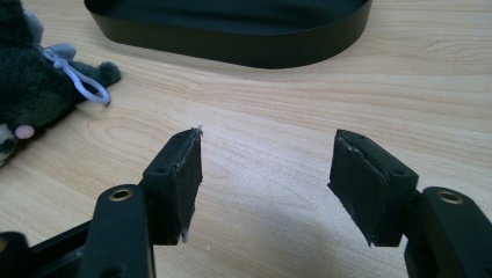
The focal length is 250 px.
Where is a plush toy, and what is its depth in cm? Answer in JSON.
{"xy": [43, 78], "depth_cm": 16.9}
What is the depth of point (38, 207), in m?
0.154
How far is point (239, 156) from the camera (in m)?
0.155
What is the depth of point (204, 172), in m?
0.152
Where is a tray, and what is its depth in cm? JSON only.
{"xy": [214, 38], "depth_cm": 19.6}
